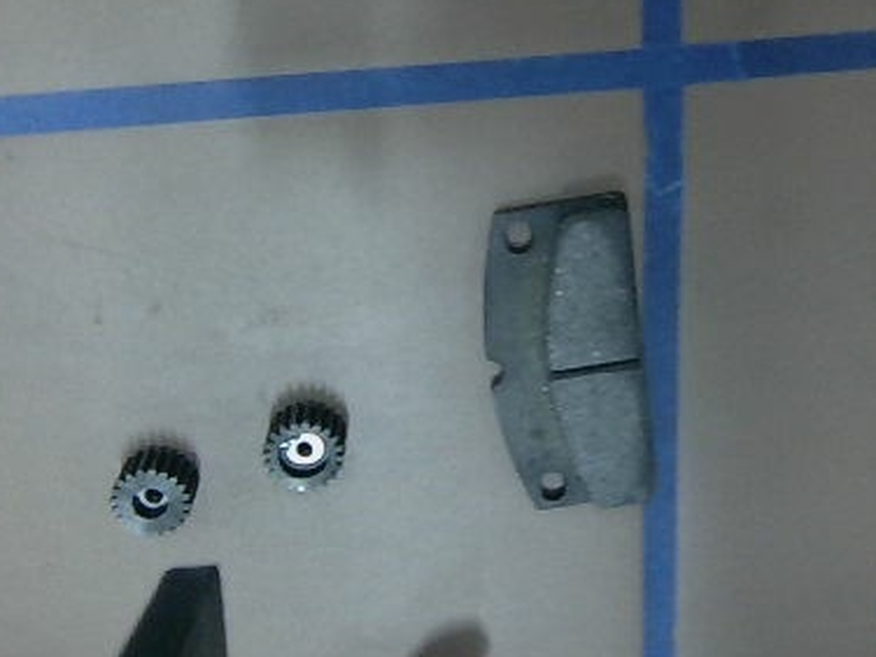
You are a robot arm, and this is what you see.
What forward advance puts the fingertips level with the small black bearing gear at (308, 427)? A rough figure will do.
123 mm.
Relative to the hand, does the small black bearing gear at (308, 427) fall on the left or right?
Left.
